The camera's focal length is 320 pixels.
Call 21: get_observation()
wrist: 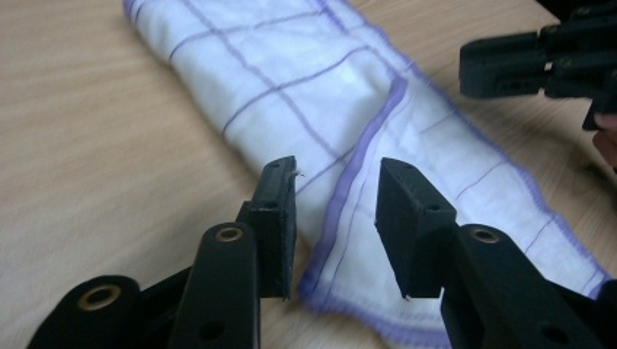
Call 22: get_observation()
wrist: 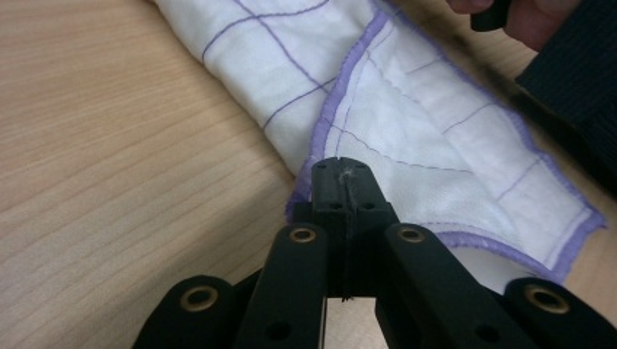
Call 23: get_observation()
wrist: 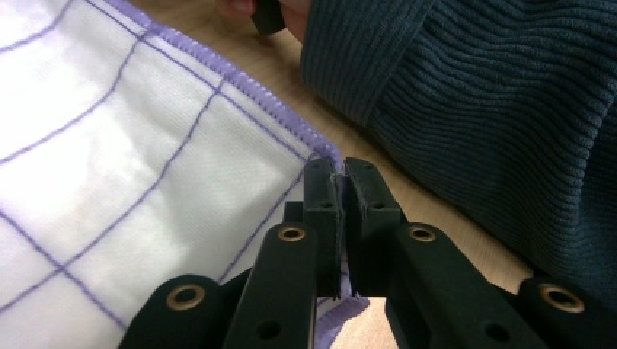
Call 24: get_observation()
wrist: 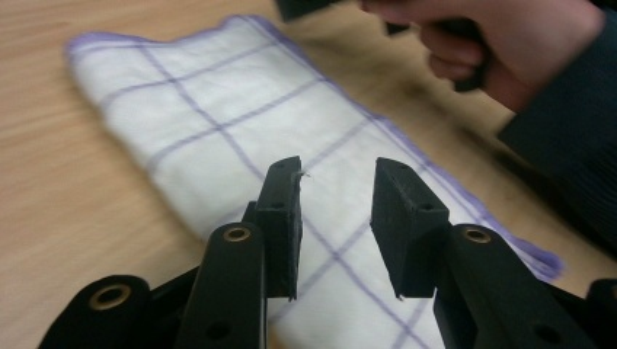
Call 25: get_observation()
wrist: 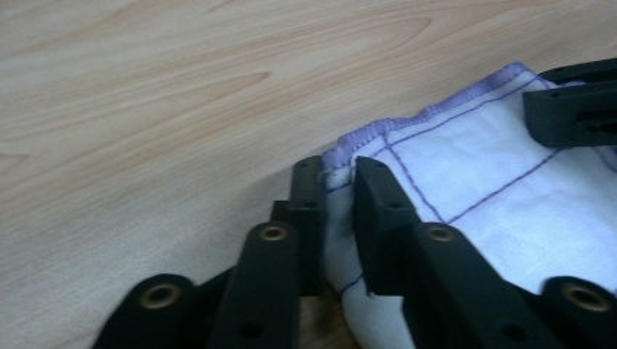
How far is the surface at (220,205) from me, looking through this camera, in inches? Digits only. 4.2
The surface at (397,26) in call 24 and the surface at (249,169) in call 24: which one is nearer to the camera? surface at (249,169) in call 24
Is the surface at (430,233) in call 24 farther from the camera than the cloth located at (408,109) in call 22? nope
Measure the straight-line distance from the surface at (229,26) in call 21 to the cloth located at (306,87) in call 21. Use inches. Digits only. 2.1
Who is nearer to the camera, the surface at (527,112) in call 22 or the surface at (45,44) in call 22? surface at (45,44) in call 22
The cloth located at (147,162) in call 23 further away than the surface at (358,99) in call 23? nope
